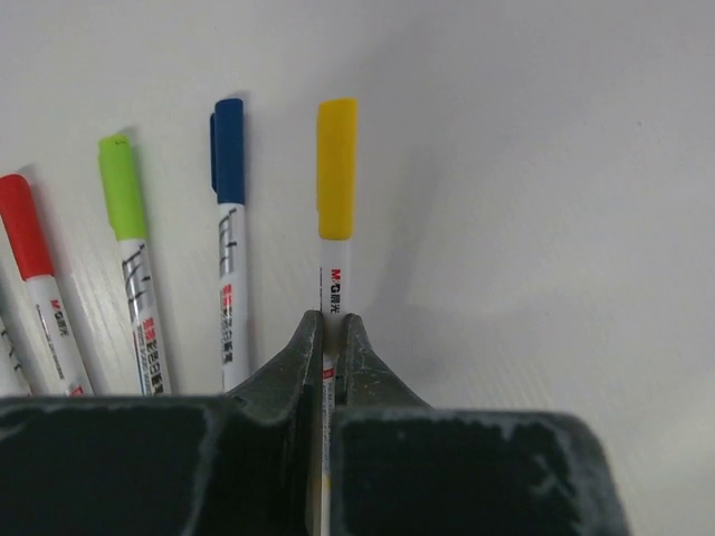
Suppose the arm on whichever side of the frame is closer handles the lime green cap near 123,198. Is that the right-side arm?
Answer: no
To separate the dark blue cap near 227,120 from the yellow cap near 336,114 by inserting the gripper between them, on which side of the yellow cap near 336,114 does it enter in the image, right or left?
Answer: left
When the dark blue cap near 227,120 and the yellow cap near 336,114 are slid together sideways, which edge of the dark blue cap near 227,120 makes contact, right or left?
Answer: right
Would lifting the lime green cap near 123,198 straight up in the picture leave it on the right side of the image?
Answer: no
